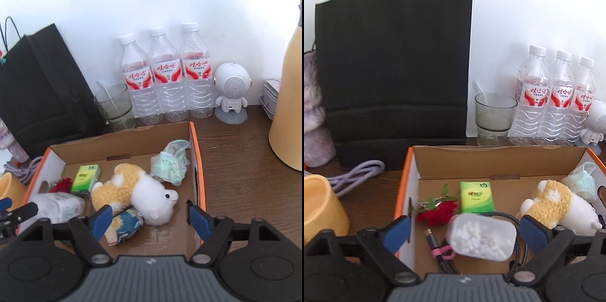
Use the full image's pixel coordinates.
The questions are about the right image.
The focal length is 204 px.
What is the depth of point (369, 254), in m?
0.072
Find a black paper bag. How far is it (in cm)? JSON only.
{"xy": [394, 76], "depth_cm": 27.2}
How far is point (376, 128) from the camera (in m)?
0.326
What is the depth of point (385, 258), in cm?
7.0
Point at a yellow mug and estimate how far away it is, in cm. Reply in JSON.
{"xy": [309, 206], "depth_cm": 24.3}
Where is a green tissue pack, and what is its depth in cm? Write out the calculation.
Location: (475, 197)
Endpoints: (460, 197), (492, 197)
Apparent span = 492 - 460 = 32 px
Physical span ≈ 4.9 cm
Distance from the camera = focal length × physical span / apparent span = 204 × 4.9 / 32 = 31.2 cm
